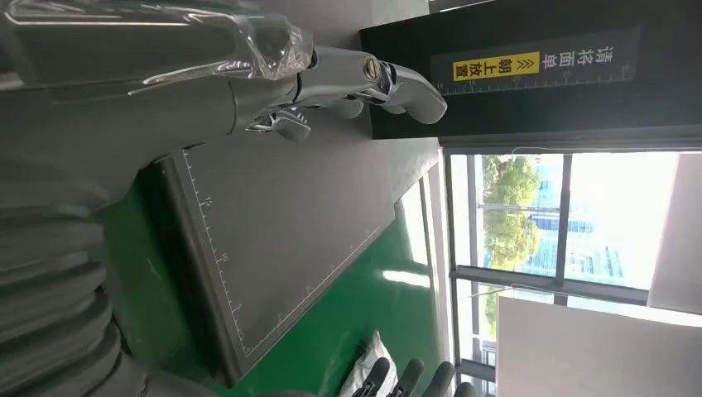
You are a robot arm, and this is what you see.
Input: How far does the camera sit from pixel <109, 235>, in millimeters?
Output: It's roughly 238 mm from the lens.
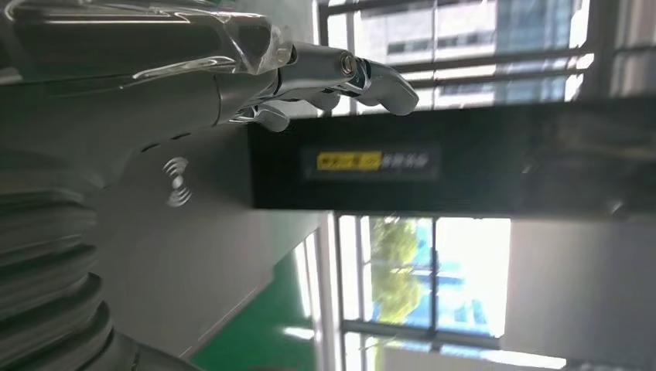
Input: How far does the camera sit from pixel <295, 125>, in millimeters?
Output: It's roughly 463 mm from the lens.
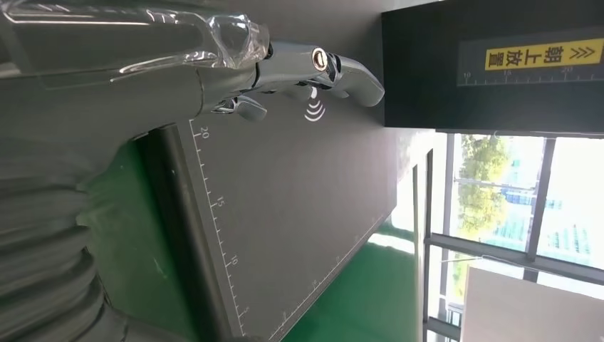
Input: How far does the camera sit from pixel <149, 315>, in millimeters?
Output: It's roughly 211 mm from the lens.
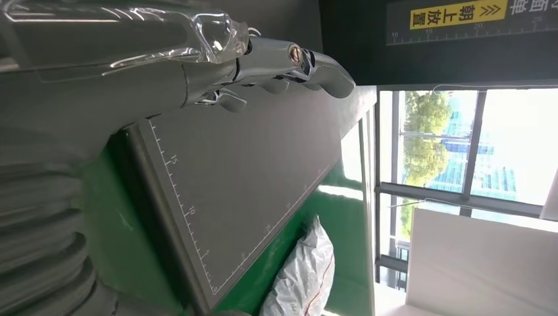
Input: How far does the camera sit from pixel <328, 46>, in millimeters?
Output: It's roughly 374 mm from the lens.
